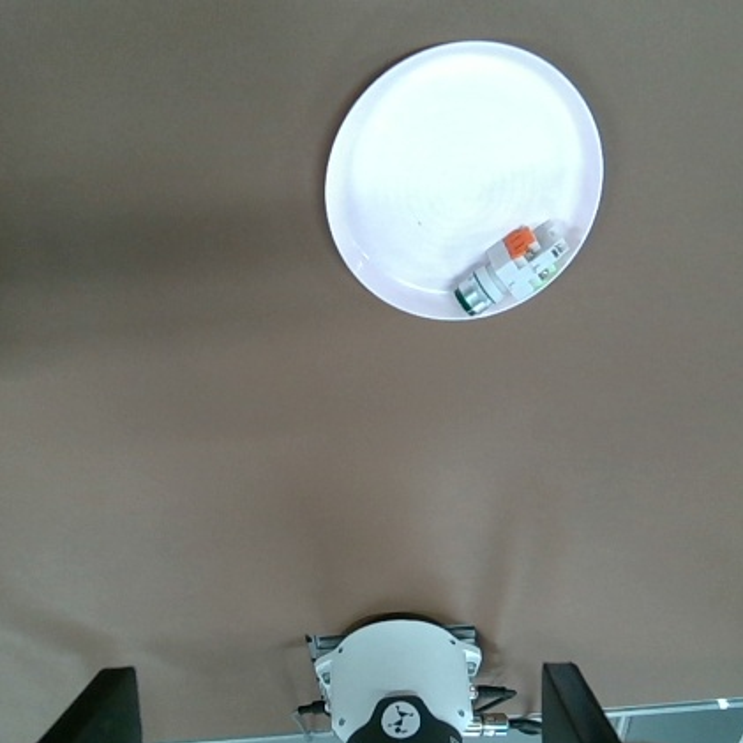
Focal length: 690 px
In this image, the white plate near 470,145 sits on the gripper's right.
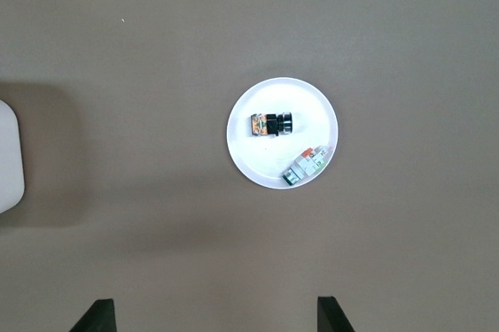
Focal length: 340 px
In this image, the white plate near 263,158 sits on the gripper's right.
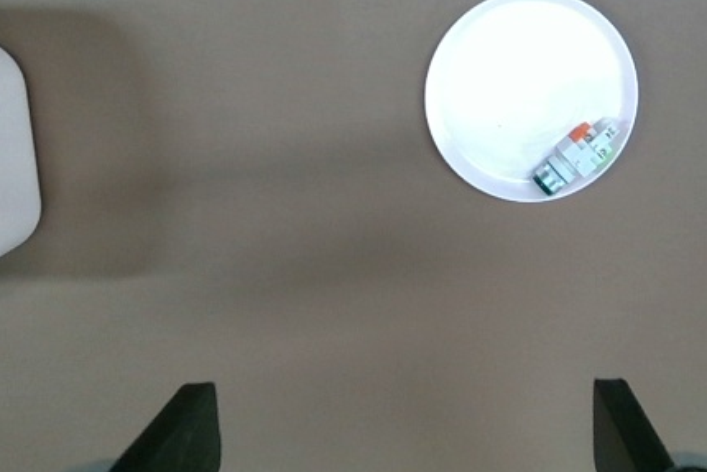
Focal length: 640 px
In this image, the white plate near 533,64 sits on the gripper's right.
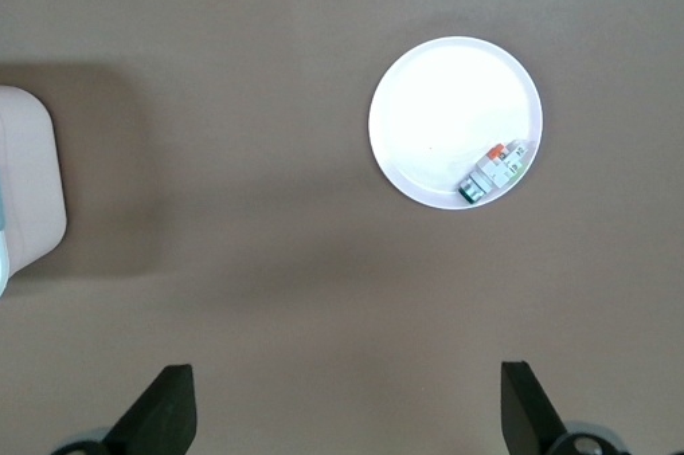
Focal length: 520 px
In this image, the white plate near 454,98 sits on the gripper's right.
